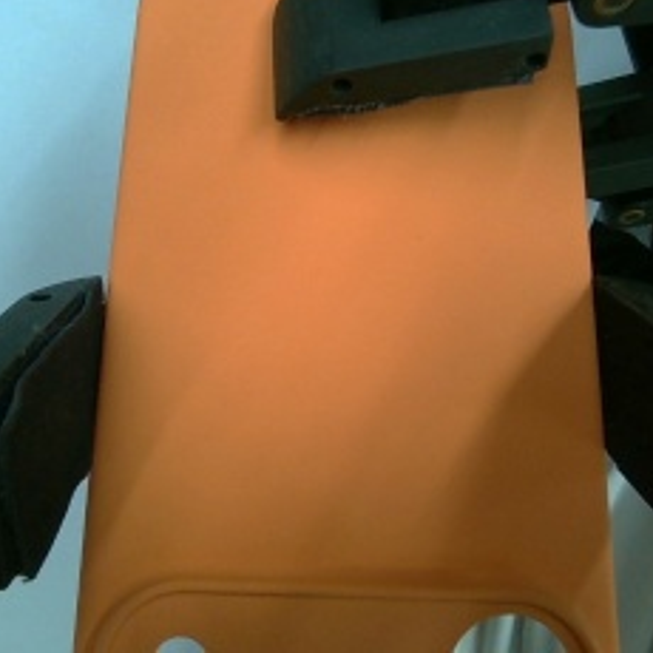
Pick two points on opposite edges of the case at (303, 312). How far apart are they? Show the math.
True size ≈ 6.8 cm
Edges: (109, 312), (591, 312)
Apparent size = 591 - 109 = 482 px
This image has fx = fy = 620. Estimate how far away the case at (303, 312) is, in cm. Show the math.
Depth = focal length · true size / apparent size = 620 · 6.8 / 482 = 8.7 cm
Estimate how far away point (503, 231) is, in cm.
8.9
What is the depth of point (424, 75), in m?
0.09
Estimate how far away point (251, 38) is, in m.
0.09
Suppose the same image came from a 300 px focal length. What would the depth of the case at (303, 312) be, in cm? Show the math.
Depth = focal length · true size / apparent size = 300 · 6.8 / 482 = 4.2 cm
